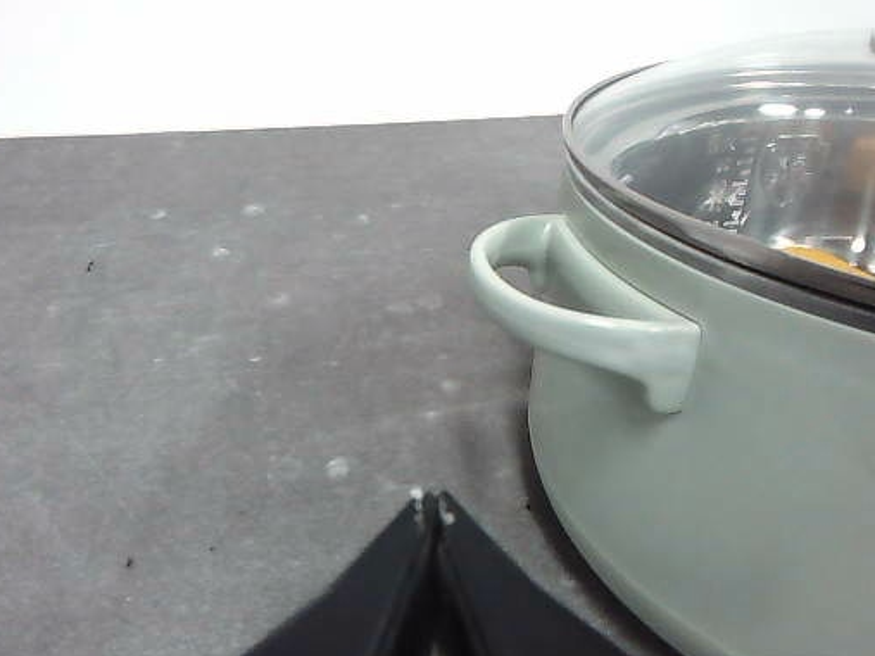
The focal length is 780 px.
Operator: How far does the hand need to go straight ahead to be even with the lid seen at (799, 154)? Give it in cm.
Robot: 21.4 centimeters
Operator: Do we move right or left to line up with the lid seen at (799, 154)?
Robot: right
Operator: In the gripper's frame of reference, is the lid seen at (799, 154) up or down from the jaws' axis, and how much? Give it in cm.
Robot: 3.8 centimeters up
